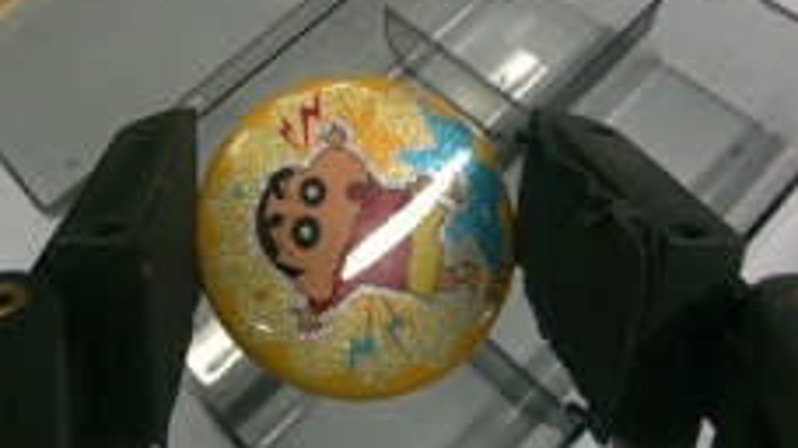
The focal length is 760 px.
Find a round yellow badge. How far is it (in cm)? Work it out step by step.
Pixel: (355, 204)
Edge pixels: (355, 78), (355, 397)
Size in the image = 397 − 78 = 319 px
Real size ≈ 3.8 cm
Depth = focal length × real size ÷ size in the image = 760 × 3.8 ÷ 319 = 9.1 cm
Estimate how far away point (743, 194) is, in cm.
22.6
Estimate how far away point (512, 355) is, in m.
0.210
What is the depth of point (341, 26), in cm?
23.4
